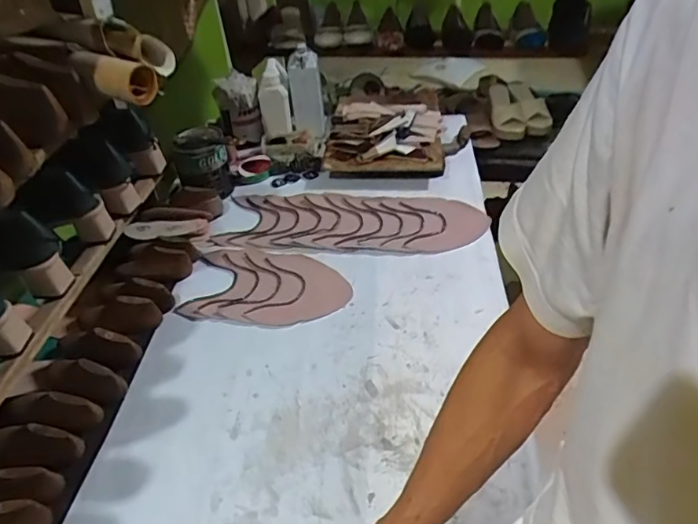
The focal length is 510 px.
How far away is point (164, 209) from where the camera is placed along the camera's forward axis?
101.7 cm

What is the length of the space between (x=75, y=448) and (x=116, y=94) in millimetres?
476

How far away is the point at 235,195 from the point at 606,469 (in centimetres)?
93.7

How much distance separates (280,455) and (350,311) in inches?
10.37

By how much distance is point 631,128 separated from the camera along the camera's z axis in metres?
0.254

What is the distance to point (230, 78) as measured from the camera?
1.165 metres

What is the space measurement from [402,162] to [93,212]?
60.9cm

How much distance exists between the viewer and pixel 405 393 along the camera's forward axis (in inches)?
28.94

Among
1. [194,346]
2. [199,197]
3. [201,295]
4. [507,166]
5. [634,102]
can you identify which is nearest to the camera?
[634,102]

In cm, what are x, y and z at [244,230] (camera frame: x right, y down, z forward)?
(-20.8, -6.2, 102.3)

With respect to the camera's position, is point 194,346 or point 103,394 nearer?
point 103,394

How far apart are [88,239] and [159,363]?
24.1 centimetres

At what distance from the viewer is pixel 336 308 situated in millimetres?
866

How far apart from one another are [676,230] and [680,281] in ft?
0.076

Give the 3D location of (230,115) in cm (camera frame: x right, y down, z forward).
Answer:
(-27.7, -34.3, 120.5)

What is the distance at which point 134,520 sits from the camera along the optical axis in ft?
2.035

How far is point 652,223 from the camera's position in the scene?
0.247 meters

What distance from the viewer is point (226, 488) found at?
643mm

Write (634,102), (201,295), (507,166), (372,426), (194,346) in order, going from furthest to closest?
(507,166)
(201,295)
(194,346)
(372,426)
(634,102)

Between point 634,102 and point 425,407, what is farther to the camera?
point 425,407

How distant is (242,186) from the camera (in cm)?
113.7

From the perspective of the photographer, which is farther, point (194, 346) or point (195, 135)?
point (195, 135)

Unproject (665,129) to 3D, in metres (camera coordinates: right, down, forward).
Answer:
(0.147, -0.061, 0.239)
